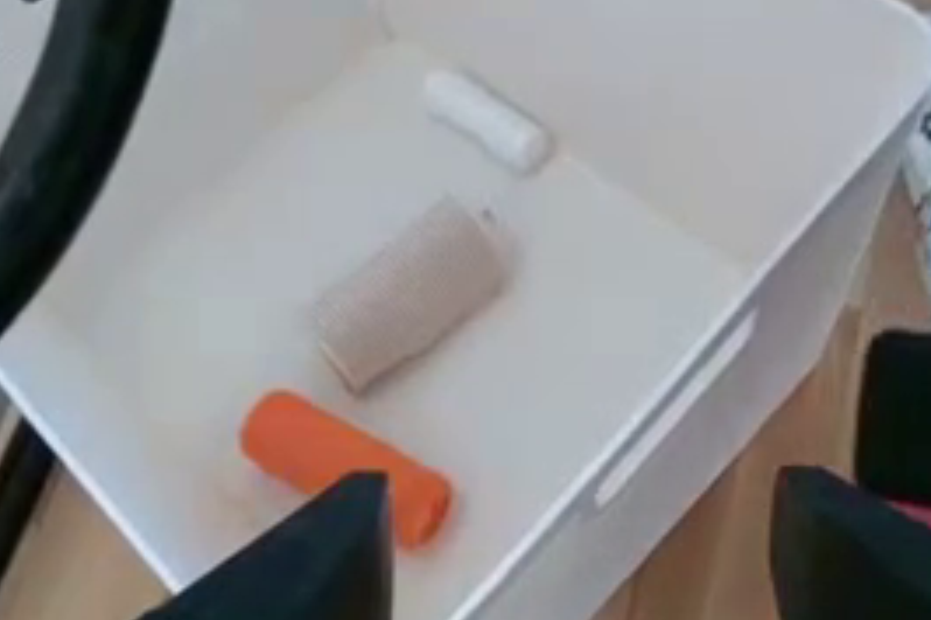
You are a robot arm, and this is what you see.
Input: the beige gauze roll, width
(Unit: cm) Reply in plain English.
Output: Something like 5.4 centimetres.
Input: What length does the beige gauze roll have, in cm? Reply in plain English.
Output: close to 10.6 centimetres
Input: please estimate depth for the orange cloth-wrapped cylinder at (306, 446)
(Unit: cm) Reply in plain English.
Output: 55.2 centimetres.
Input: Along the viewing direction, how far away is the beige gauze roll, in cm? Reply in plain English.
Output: I'd say 57.0 centimetres.
